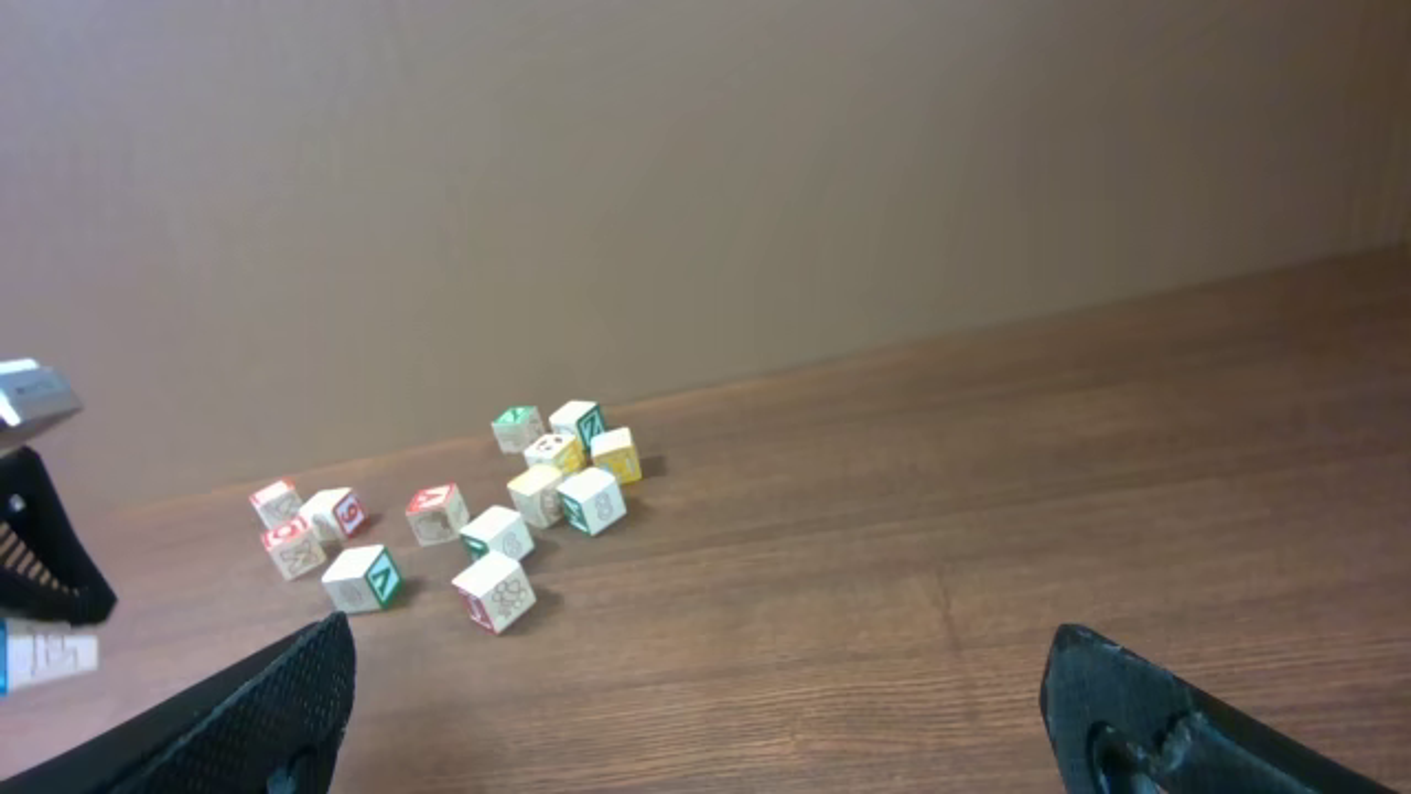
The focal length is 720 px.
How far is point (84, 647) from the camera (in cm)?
29.1
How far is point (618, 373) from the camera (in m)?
0.642
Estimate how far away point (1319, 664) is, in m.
0.268
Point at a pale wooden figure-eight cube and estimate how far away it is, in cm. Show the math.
Position in the image: (492, 583)
Endpoints: (475, 562), (515, 618)
Size in pixels = √((515 - 475)² + (618 - 562)²) = 69 px
Real size ≈ 3.9 cm
Distance from the camera = focal length · real size / size in pixels = 720 · 3.9 / 69 = 40.7 cm
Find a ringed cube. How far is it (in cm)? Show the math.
Position in the image: (360, 576)
Endpoints: (347, 550), (376, 609)
Size in pixels = √((376 - 347)² + (609 - 550)²) = 66 px
Real size ≈ 4.2 cm
Distance from the camera = focal length · real size / size in pixels = 720 · 4.2 / 66 = 45.8 cm
